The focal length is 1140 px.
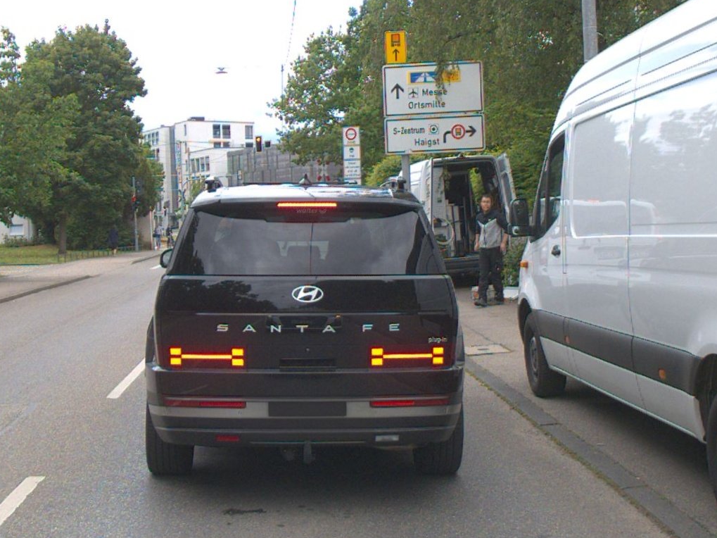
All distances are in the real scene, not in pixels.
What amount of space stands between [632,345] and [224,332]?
2.73 meters

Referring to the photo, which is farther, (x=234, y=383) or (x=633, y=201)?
(x=633, y=201)

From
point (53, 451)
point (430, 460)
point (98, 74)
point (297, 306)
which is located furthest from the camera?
point (98, 74)

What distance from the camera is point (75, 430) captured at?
8.38 meters

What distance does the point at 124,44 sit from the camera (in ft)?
199

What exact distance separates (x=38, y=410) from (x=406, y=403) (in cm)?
423

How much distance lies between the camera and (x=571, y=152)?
8.44 meters

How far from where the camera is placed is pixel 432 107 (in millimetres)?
22898

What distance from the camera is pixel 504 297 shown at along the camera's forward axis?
62.9 ft

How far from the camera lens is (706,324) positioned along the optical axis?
583 cm

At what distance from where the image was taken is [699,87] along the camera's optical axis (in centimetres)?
596

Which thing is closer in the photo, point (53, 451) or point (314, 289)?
point (314, 289)

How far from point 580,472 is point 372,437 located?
1.78 metres

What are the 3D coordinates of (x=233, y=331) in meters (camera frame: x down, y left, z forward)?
(0.31, 0.66, 6.00)

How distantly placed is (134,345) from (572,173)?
24.0 feet

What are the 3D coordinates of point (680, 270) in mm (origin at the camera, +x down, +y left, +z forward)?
(2, -1712, 6148)

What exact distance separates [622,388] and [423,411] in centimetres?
199

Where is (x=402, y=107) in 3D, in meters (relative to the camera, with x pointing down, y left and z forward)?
(-3.12, -0.90, 22.96)

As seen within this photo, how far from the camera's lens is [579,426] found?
844 cm

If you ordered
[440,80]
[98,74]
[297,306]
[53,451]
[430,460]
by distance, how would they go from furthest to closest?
[98,74] > [440,80] > [53,451] > [430,460] > [297,306]

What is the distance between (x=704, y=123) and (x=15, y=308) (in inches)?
791

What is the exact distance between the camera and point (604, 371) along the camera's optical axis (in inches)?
309

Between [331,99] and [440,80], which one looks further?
[331,99]
